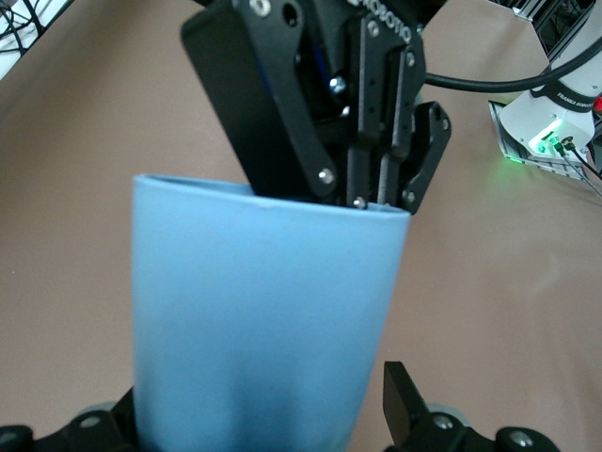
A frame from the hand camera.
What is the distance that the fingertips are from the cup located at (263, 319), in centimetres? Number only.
8.0
